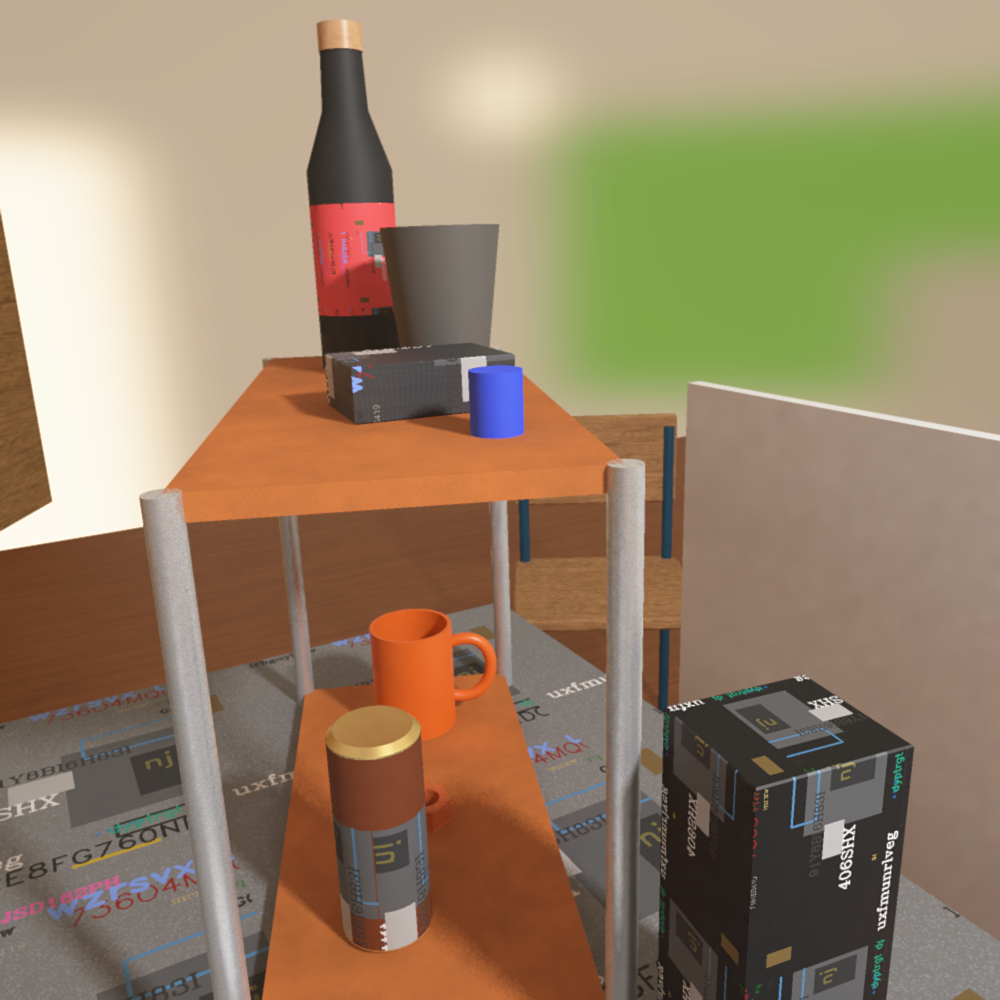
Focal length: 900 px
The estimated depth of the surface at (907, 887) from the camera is 575 millimetres.
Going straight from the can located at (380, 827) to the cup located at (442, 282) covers 314 millimetres.
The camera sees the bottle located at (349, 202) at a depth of 614 millimetres.
